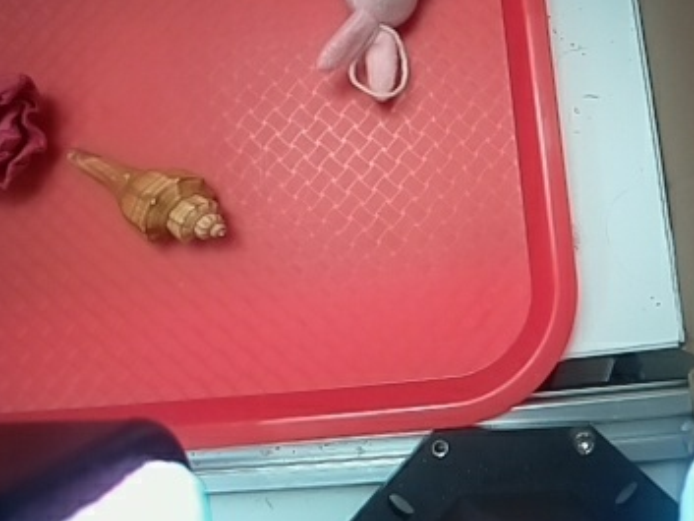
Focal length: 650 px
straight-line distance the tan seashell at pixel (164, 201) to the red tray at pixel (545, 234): 167 millimeters
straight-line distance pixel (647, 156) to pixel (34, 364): 306 millimeters
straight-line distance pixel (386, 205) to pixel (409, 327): 57 millimeters
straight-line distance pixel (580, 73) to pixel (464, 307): 124 millimeters
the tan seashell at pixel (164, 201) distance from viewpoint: 290 millimeters
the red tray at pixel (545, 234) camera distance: 280 millimeters
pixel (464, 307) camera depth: 294 millimeters
